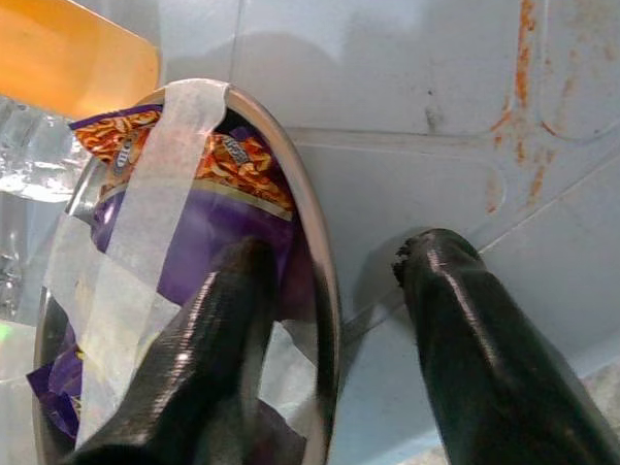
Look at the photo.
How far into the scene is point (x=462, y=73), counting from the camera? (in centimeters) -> 10.3 centimeters
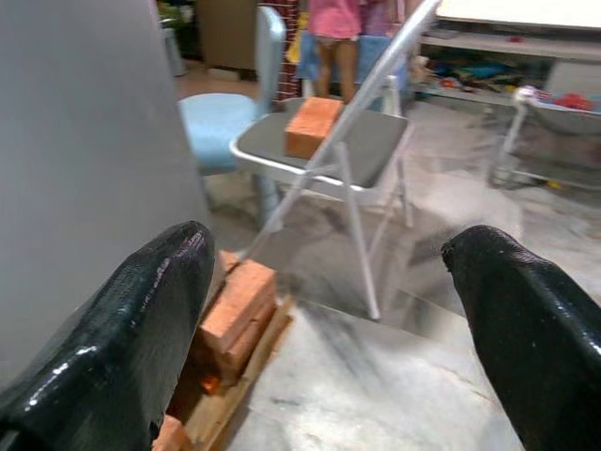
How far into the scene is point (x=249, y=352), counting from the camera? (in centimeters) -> 86.6 centimeters
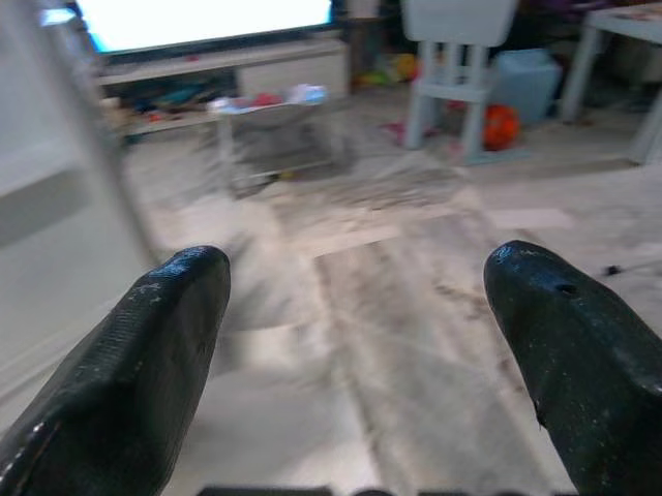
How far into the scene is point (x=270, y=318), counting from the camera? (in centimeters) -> 112.8 centimeters
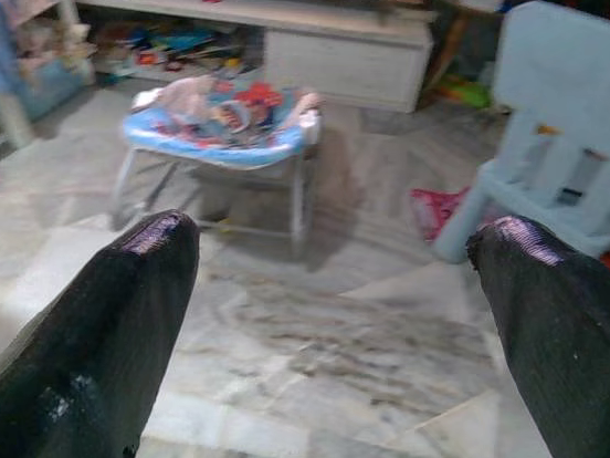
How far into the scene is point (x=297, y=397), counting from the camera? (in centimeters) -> 87.9 centimeters
